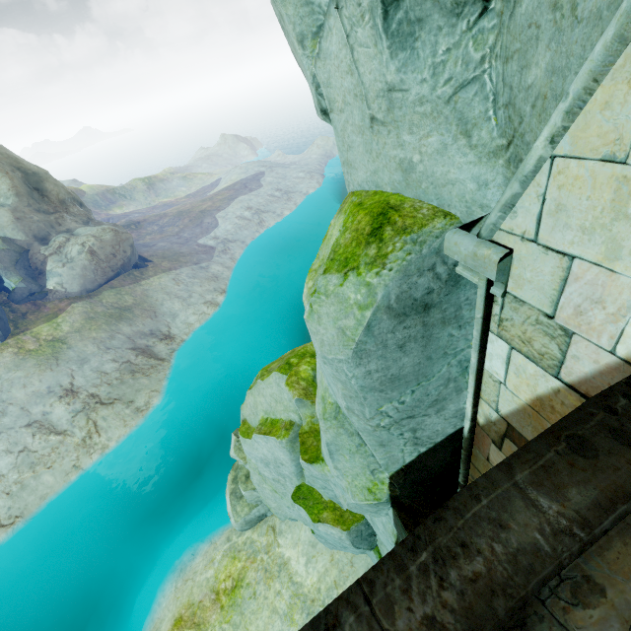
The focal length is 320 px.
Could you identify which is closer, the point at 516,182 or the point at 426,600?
the point at 426,600

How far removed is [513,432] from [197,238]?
1663 inches

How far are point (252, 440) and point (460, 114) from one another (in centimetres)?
1079

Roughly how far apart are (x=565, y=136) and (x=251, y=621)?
53.1 feet

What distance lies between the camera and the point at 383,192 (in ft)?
10.6

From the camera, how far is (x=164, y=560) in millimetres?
15406

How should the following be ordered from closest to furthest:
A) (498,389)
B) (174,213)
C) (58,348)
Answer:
(498,389) < (58,348) < (174,213)

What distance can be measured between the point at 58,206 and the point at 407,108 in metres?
38.6

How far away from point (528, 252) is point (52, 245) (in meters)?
35.3

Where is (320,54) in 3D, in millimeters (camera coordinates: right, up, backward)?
(50, 2425, -2934)

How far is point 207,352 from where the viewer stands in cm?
2706

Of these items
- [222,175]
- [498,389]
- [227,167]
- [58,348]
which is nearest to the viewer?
[498,389]

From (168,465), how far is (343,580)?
1563cm

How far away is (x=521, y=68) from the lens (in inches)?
69.0

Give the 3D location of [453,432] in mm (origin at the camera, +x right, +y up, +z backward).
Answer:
(1909, -1622, -4379)

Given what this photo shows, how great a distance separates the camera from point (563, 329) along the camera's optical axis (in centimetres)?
172

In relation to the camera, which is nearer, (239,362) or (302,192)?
(239,362)

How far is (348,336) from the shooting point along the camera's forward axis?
306 centimetres

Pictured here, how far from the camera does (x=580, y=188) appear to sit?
1.35 metres

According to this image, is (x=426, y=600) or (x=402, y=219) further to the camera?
(x=402, y=219)

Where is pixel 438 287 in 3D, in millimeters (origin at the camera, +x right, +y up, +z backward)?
(1173, 269, -3016)

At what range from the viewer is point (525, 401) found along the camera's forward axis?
89.4 inches

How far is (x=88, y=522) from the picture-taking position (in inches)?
746
